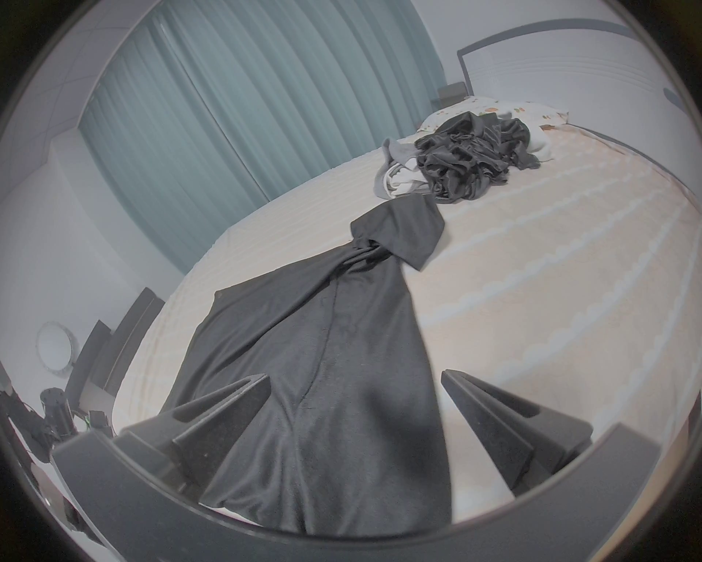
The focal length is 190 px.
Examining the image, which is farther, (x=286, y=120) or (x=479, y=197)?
(x=286, y=120)

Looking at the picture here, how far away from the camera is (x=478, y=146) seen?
0.893ft

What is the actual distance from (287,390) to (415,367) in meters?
0.14

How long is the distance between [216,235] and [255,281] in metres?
1.80

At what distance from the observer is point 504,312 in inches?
5.68

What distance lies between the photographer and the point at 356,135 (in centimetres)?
119.7

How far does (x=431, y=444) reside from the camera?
0.329 feet

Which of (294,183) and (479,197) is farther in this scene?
(294,183)

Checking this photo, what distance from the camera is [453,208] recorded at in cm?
28.3

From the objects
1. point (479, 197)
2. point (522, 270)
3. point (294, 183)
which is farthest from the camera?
point (294, 183)

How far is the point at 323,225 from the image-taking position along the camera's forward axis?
1.472 feet

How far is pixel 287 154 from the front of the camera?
1.26 meters

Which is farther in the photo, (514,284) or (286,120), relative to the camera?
(286,120)

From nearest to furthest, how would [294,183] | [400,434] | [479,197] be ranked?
[400,434] < [479,197] < [294,183]

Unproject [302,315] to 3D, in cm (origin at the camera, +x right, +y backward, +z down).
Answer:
(-6.5, -25.1, 4.6)

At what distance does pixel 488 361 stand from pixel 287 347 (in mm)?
214

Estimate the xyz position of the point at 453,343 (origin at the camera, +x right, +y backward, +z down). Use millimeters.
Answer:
(91, -149, 55)

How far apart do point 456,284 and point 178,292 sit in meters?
1.13

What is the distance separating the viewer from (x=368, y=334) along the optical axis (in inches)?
7.58

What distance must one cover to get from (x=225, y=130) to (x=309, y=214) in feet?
4.49

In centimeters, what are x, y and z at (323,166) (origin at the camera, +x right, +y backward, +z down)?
(-21.1, -134.5, -90.4)

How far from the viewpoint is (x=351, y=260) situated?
0.865 ft

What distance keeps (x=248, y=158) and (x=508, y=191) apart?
5.527 ft
